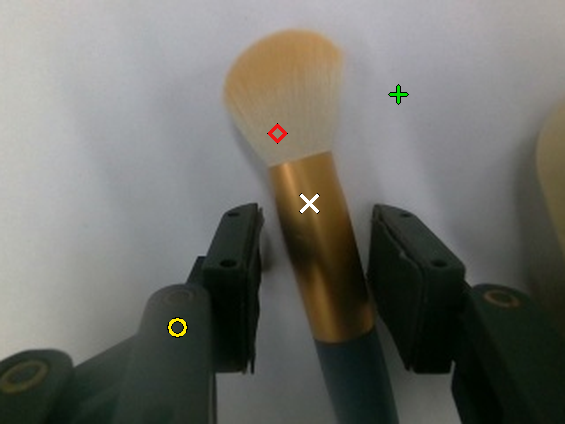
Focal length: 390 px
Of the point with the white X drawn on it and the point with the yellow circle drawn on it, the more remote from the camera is the point with the white X drawn on it.
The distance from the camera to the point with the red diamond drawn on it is 8.7 cm.
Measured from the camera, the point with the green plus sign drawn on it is 10.4 cm away.
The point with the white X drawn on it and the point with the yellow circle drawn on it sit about 4.2 cm from each other.
